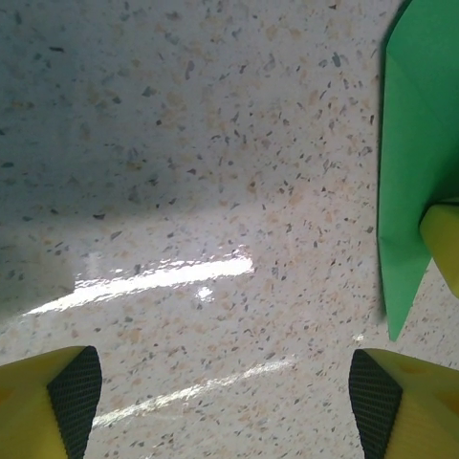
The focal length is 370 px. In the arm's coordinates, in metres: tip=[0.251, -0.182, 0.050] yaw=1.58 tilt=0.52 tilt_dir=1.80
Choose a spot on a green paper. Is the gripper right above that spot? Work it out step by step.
Green paper: at (453, 104)
Spot straight below the gripper: (166, 292)
Gap right in the image ≈ 0.134 m
Gap up in the image ≈ 0.059 m
Image right, in the arm's axes = (cos(yaw), sin(yaw)) = (cos(1.58), sin(1.58)) = (-0.009, 1.000)
Image up, in the arm's axes = (-sin(yaw), cos(yaw)) = (-1.000, -0.009)
Move = gap right × image right + gap up × image up = 0.134 × (-0.009, 1.000) + 0.059 × (-1.000, -0.009) = (-0.060, 0.133) m
New position = tip + move = (0.251, -0.182) + (-0.060, 0.133) = (0.191, -0.049) m
Distance to move = √((-0.060)² + 0.133²) = 0.146 m
Lined up (within 0.02 m)? 0.146 ≥ 0.02, so no
